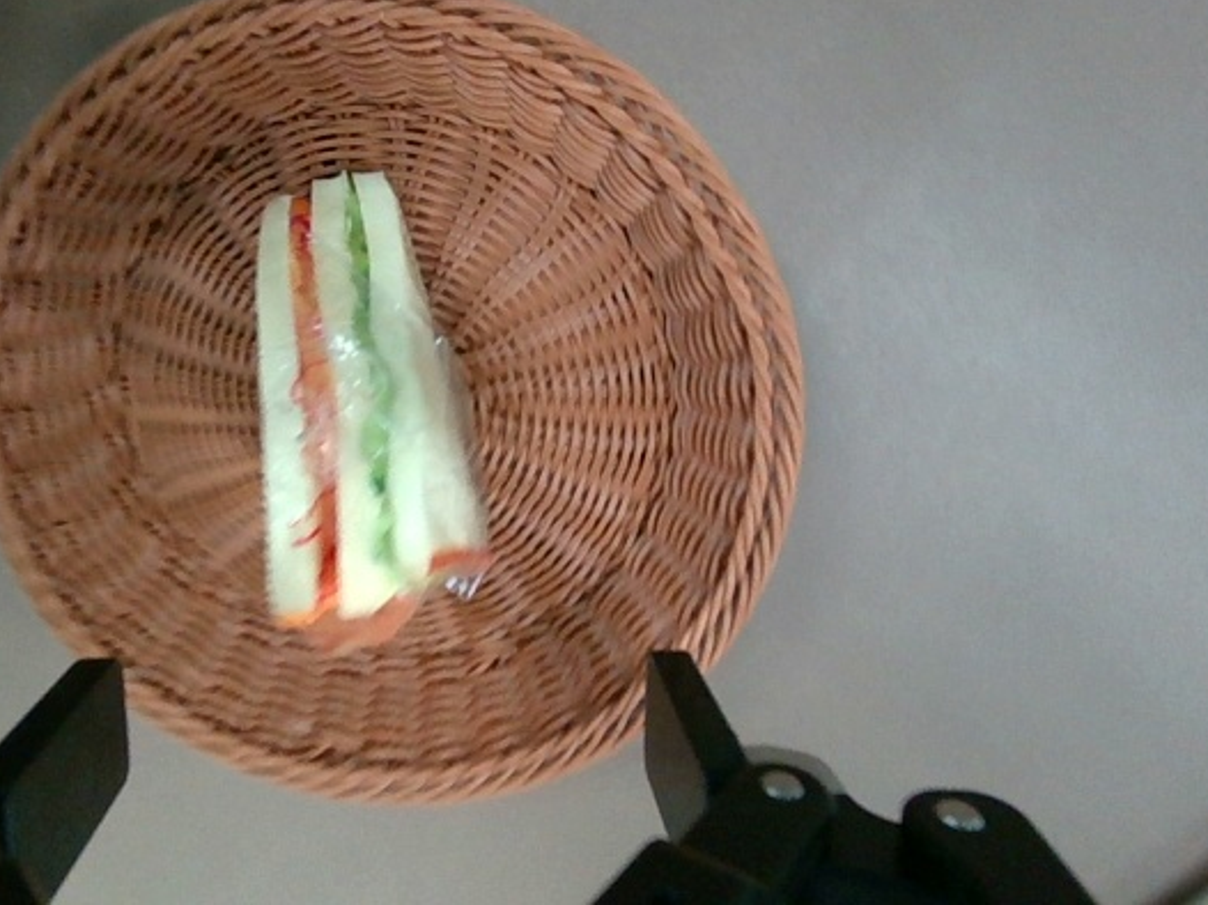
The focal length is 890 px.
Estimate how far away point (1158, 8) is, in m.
0.297
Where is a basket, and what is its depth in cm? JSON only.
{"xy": [644, 263], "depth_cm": 32.0}
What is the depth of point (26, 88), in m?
0.339
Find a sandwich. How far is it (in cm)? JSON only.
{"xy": [361, 423], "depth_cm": 25.0}
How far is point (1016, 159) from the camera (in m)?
0.312
